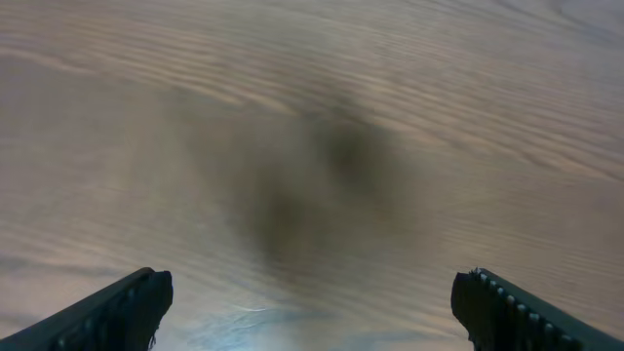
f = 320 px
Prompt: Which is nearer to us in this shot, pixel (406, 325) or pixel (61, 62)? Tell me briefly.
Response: Pixel (406, 325), by the look of it.

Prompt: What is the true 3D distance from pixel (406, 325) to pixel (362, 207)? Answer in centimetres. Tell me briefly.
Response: It comes to 10.8 centimetres.

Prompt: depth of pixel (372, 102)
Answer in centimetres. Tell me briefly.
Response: Approximately 34.5 centimetres.

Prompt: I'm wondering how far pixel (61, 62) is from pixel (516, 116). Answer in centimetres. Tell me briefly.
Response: Roughly 50.1 centimetres in a straight line.

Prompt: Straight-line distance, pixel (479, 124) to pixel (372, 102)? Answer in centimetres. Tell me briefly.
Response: approx 11.9 centimetres

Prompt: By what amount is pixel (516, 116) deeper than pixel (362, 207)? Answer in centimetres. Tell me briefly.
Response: My estimate is 4.8 centimetres.

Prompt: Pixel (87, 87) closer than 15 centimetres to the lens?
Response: no

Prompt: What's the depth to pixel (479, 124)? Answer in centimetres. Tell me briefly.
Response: Somewhere near 34.5 centimetres.

